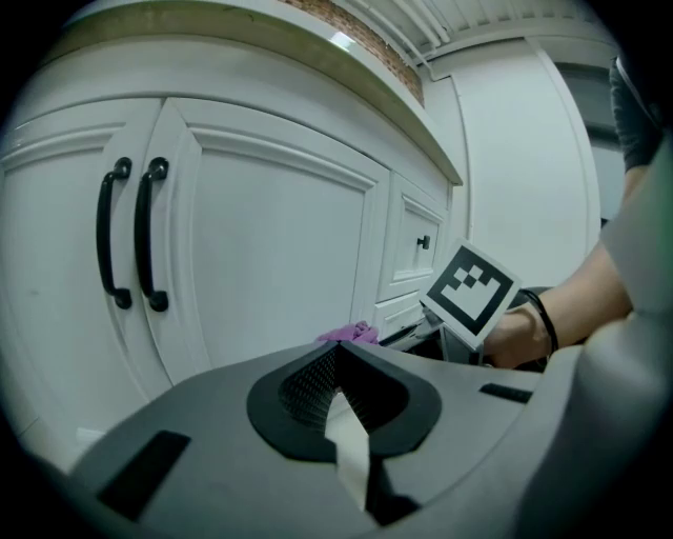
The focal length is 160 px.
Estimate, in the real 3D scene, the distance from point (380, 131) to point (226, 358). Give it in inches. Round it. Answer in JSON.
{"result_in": 14}
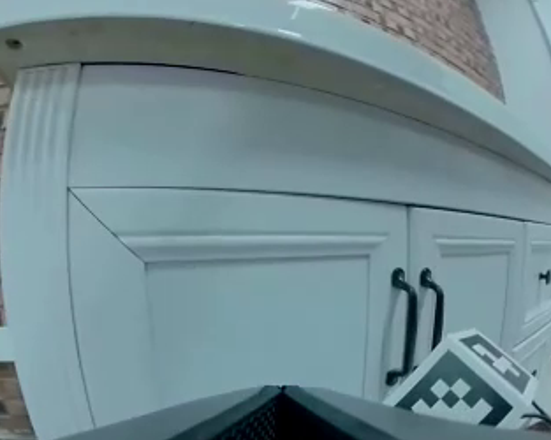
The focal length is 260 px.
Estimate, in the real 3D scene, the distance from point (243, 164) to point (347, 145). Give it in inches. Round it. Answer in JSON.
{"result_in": 4}
